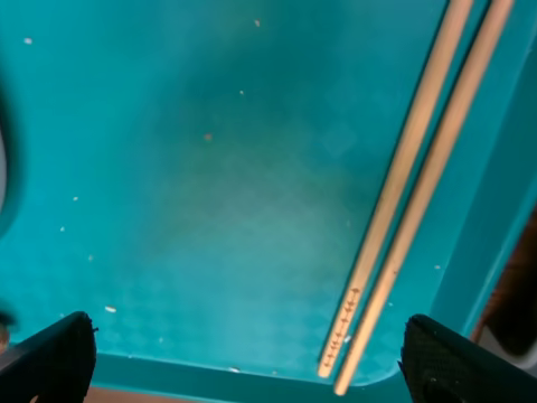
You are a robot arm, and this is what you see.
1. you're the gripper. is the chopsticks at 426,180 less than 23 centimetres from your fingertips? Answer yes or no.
yes
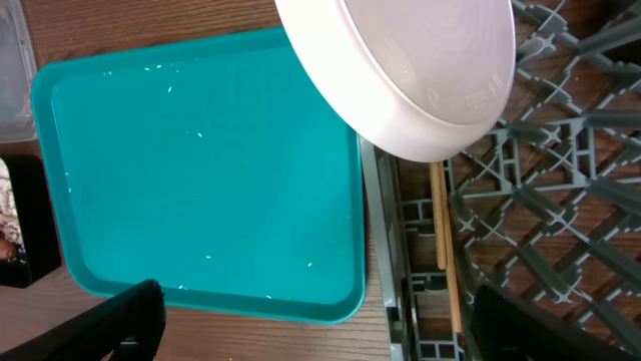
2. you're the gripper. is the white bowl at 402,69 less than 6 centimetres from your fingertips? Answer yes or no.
no
